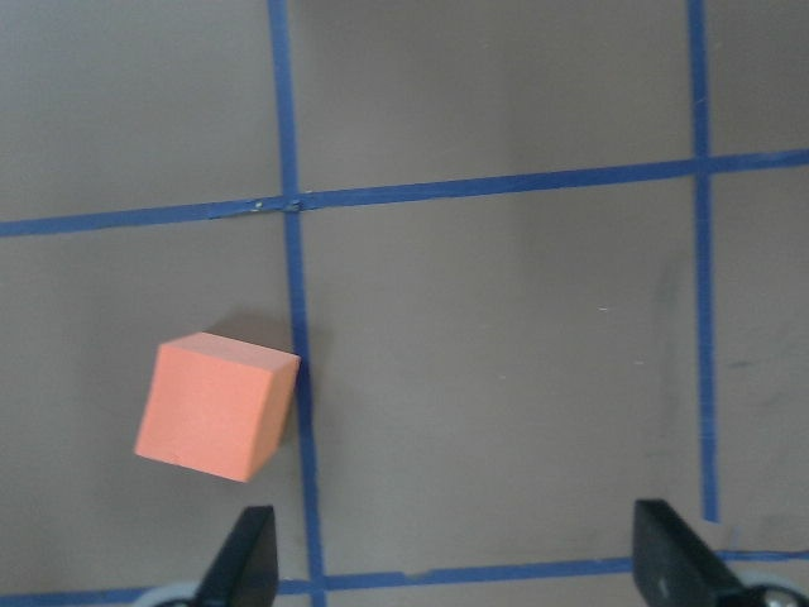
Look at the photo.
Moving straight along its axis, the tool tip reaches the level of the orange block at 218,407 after 13.8 centimeters.
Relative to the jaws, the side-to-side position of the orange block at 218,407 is 11.0 centimeters to the left.
